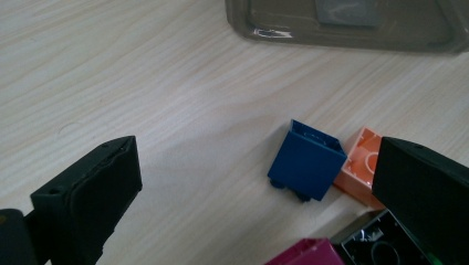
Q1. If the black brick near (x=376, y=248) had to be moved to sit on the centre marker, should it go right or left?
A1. left

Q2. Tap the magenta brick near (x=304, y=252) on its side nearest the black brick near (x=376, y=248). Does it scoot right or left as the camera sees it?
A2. left

